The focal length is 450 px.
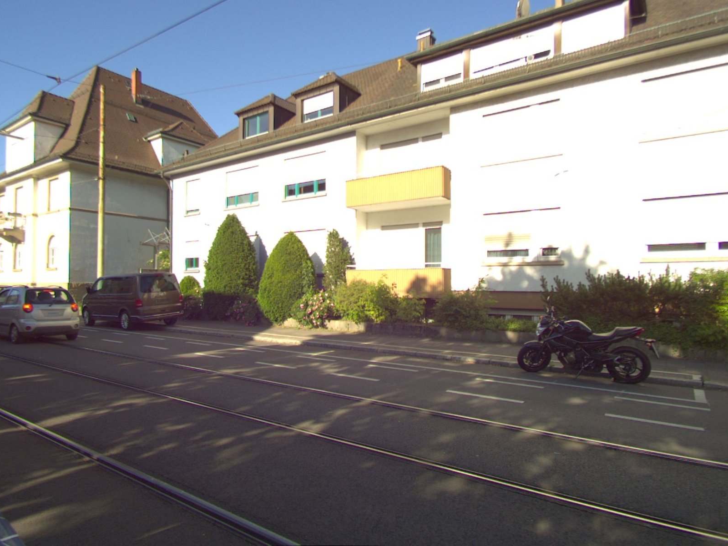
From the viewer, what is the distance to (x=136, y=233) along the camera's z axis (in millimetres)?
28753

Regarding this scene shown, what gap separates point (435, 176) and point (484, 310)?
434cm

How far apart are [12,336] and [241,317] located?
288 inches

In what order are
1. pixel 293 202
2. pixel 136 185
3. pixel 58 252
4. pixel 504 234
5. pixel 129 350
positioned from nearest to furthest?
1. pixel 129 350
2. pixel 504 234
3. pixel 293 202
4. pixel 58 252
5. pixel 136 185

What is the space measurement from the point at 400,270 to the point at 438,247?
2.05 metres

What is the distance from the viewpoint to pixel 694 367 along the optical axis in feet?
28.3

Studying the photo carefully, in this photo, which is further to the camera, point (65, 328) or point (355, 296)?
point (355, 296)

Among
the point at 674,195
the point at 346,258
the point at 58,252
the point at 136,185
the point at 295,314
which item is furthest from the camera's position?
the point at 136,185

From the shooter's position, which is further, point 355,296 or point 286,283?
point 286,283

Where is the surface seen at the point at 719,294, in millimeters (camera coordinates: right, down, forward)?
(7019, 410, 9508)

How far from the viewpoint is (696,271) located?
1115 cm

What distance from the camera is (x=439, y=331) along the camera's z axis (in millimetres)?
12647

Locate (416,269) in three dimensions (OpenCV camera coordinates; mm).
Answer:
(1639, -109, 14400)

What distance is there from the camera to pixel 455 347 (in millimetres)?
11060

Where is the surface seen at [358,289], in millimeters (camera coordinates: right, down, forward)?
(-192, 515, 14302)

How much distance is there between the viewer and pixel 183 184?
73.3 feet

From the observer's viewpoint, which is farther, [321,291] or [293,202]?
[293,202]

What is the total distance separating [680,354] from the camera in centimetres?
976

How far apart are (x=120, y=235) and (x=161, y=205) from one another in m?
3.65

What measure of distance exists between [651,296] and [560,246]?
9.85 feet

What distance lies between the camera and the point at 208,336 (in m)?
14.0

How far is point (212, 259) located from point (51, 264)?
16439mm

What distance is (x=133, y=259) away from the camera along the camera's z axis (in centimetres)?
2862
